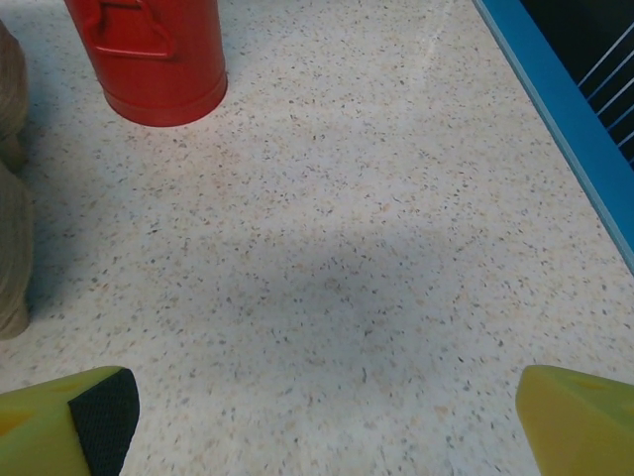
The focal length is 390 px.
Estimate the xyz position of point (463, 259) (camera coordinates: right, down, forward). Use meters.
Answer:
(0.095, 0.011, 0.255)

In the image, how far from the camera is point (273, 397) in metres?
0.203

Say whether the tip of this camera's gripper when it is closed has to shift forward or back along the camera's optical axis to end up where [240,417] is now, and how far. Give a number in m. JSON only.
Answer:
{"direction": "forward", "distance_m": 0.104}

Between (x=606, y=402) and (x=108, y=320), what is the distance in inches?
8.65

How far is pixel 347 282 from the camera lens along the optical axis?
0.782 feet

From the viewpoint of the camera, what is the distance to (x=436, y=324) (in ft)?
0.761

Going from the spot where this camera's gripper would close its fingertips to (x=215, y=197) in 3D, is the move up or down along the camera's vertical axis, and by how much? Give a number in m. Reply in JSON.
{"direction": "up", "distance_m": 0.064}

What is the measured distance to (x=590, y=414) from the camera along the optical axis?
0.069 m

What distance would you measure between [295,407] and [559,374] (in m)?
0.148

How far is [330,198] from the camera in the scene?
0.870ft

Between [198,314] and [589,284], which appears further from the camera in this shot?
[589,284]

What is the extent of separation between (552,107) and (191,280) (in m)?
0.336

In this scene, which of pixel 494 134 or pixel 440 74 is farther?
pixel 440 74

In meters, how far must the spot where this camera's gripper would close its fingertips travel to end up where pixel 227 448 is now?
0.127

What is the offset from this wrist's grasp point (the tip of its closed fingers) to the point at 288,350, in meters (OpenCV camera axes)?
(-0.018, 0.026, 0.122)

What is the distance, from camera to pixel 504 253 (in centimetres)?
26.1

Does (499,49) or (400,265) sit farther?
(499,49)

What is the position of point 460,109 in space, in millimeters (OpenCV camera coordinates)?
(118, -110, 321)

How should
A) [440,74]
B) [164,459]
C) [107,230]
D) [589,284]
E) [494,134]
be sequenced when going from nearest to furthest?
[164,459] < [107,230] < [589,284] < [494,134] < [440,74]

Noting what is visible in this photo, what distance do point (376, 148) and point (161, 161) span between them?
0.154m

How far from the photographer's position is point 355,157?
28.4 cm

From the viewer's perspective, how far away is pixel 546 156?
12.14 inches

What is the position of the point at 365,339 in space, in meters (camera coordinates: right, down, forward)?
(0.027, 0.056, 0.223)

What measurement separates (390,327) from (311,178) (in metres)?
0.114

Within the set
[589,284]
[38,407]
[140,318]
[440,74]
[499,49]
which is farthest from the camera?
[499,49]

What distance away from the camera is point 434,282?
24.5cm
